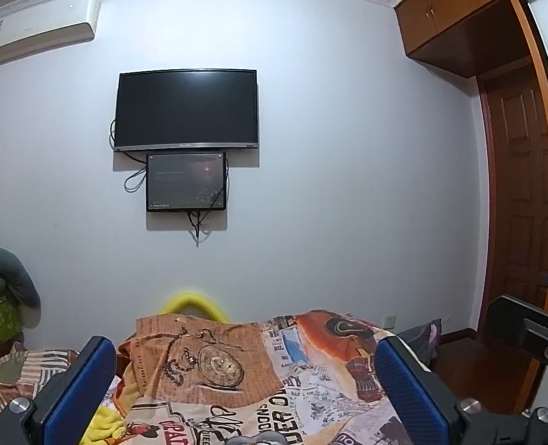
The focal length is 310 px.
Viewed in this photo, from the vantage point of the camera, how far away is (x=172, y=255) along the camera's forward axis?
1521 mm

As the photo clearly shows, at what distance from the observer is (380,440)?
37.6 centimetres

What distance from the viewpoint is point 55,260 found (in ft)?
4.478

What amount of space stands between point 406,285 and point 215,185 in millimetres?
1328

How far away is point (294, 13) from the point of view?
162.4 cm

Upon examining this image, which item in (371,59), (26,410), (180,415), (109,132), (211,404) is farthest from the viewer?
(371,59)

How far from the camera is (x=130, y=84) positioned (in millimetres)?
1370

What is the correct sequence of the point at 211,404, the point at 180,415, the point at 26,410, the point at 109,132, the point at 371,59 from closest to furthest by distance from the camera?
the point at 26,410
the point at 180,415
the point at 211,404
the point at 109,132
the point at 371,59

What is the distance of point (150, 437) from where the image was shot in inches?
15.27

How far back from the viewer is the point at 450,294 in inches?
77.01

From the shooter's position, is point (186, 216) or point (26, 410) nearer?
point (26, 410)

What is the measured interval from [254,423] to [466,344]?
216.3cm

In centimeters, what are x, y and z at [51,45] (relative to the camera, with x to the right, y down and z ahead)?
(-128.8, -112.6, 128.9)

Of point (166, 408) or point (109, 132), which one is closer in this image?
point (166, 408)

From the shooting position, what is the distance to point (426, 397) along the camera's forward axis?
0.080 meters

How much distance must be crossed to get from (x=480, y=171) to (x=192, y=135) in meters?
2.034

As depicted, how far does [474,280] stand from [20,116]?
3.271m

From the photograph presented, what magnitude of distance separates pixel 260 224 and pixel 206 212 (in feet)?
0.929

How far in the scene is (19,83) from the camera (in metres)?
1.260

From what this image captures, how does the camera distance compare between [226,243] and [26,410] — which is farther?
[226,243]

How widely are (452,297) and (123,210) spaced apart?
2.221m

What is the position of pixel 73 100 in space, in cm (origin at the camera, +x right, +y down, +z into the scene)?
(-107.6, -70.8, 136.0)

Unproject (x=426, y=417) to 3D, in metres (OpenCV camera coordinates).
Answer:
(0.051, 0.060, 0.076)
